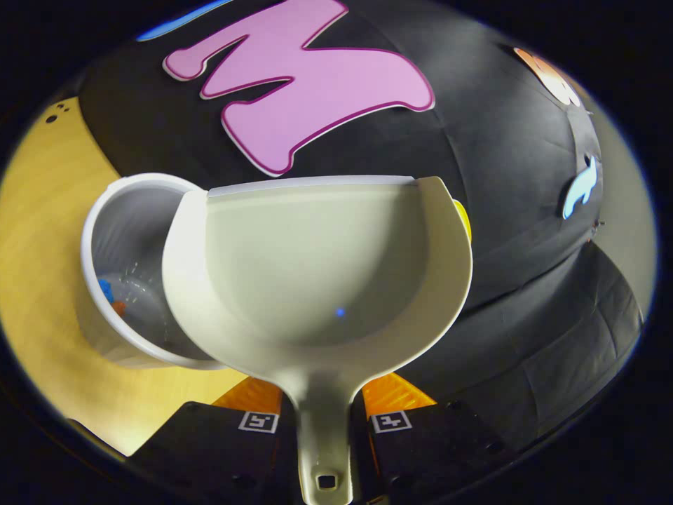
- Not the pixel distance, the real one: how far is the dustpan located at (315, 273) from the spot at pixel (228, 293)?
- approx. 6.1 cm
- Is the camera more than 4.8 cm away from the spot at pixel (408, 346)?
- yes
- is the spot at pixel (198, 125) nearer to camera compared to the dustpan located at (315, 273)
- no
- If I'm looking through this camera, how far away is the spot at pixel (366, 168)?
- approx. 31.3 cm
